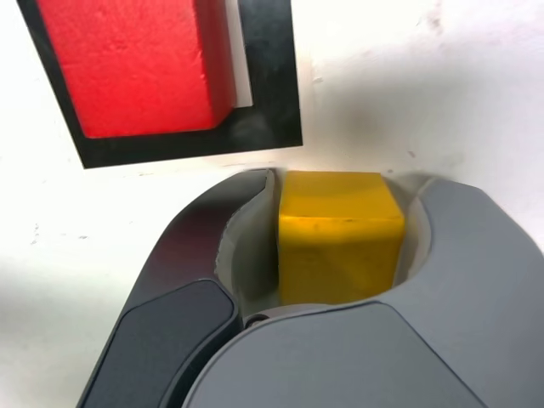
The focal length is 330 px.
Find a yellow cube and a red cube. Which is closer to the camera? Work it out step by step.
Yellow cube: pixel (339, 242), depth ≈ 10.7 cm
Red cube: pixel (127, 64), depth ≈ 8.7 cm
Compare the depths: 8.7 < 10.7
Closer: red cube
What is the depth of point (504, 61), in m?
0.12
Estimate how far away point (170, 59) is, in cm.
8.6
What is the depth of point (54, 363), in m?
0.21
